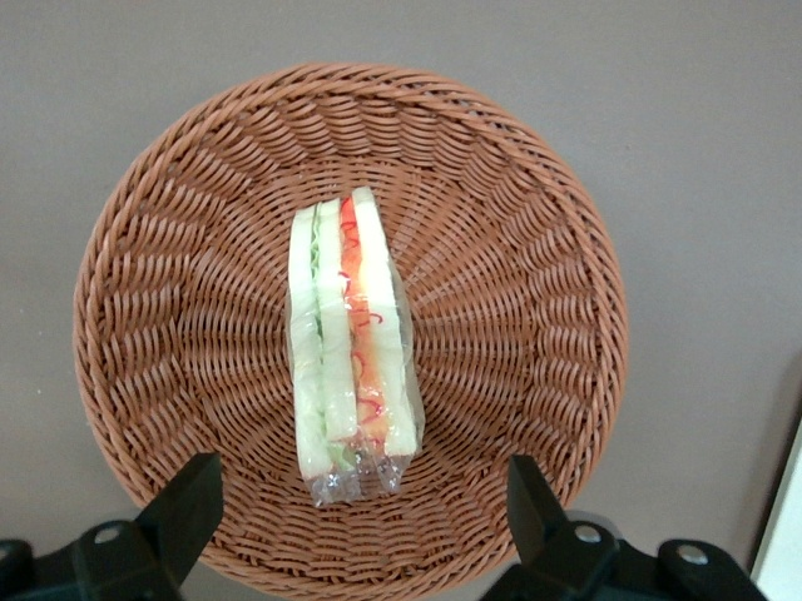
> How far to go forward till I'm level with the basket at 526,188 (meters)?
0.109 m
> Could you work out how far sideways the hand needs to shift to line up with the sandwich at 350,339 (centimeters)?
Left by 1.0 cm
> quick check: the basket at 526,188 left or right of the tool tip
Right
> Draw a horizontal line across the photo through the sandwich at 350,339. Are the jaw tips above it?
No
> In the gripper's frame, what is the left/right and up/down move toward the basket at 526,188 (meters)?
Right by 0.077 m, up by 0.098 m
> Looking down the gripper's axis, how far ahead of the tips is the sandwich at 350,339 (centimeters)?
4.8 cm
